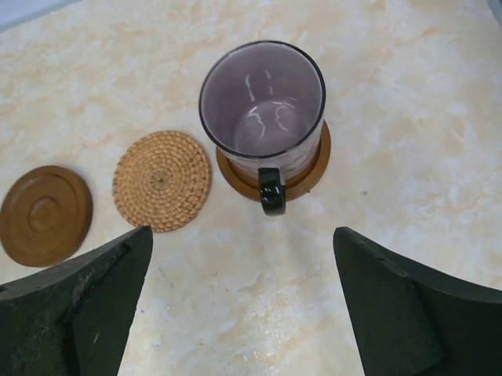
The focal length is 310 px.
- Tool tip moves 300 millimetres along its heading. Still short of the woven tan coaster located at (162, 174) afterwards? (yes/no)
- No
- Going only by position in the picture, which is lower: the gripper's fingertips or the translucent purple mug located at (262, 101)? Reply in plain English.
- In the picture, the gripper's fingertips appear lower than the translucent purple mug located at (262, 101).
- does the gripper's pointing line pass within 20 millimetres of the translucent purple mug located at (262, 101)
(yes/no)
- No
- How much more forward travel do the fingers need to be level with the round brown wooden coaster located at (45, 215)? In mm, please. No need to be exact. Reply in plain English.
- Approximately 110 millimetres.
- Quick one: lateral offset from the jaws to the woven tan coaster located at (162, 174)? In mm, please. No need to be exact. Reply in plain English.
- It's 86 millimetres to the left.
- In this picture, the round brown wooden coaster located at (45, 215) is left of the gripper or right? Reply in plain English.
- The round brown wooden coaster located at (45, 215)? left.
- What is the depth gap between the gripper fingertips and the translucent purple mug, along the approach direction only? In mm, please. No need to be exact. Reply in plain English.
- 161 millimetres from the fingertips.
